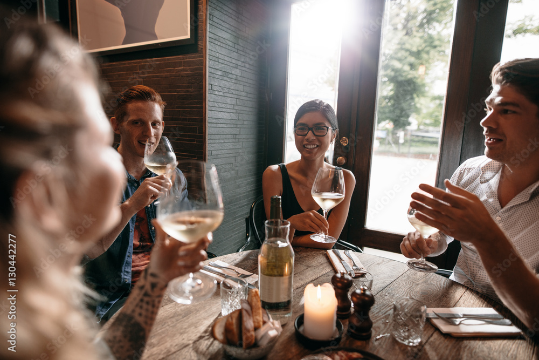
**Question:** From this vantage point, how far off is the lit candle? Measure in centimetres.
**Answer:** Maybe 66.1 cm.

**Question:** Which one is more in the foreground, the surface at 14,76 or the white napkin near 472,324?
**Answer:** I'd say the surface at 14,76.

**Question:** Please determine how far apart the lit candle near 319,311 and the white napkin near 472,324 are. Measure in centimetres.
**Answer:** About 34.9 cm, straight-line.

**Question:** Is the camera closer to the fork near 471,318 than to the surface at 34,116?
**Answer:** No

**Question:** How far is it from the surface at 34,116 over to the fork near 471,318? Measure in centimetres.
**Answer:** It's about 87.3 cm.

